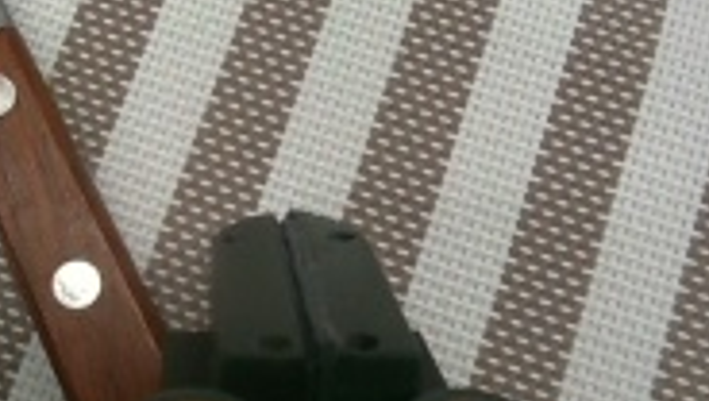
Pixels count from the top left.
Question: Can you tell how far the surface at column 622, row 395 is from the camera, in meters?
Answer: Looks like 0.115 m.

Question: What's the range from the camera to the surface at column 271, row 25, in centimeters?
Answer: The camera is 12.0 cm from the surface at column 271, row 25.

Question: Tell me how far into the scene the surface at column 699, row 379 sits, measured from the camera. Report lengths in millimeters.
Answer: About 117 mm from the camera.

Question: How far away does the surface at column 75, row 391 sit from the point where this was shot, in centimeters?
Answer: 9.4 cm.

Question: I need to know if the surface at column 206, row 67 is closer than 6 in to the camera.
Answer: Yep.

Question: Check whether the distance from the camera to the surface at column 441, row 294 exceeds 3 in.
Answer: Yep.

